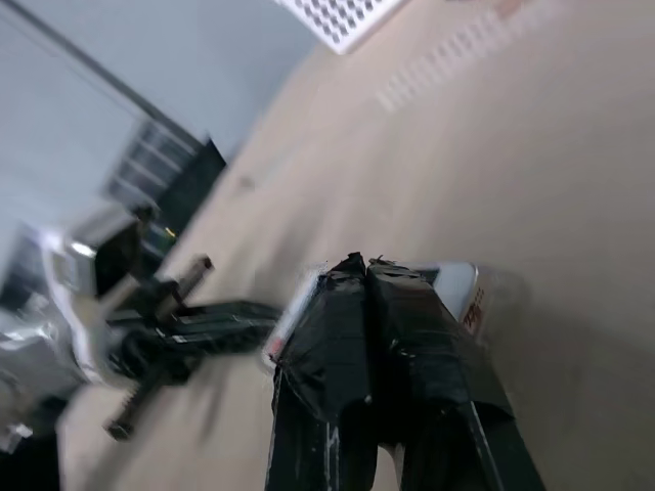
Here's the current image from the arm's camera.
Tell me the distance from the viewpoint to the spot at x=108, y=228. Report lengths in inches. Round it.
9 inches, roughly.
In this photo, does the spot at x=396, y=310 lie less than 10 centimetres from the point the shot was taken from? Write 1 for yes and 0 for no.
1
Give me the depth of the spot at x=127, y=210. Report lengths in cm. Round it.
I'd estimate 23 centimetres.
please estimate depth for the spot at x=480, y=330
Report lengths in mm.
Around 101 millimetres.
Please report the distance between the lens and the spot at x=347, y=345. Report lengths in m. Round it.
0.06 metres from the camera.
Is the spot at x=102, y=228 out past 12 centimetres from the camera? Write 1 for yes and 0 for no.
1
